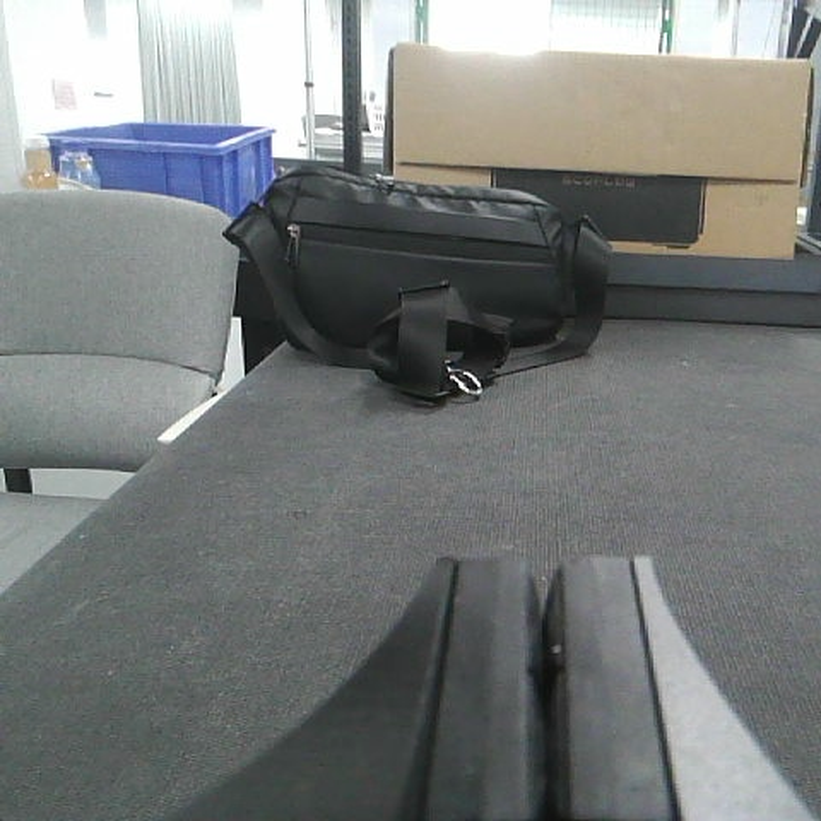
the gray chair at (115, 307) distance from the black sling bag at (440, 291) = 67.2 centimeters
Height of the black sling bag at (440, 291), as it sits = 14.6 centimeters
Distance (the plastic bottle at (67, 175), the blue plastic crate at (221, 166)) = 23.1 centimeters
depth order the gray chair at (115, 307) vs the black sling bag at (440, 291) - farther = the gray chair
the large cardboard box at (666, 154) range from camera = 89.6 centimeters
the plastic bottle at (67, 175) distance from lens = 135.0 centimeters
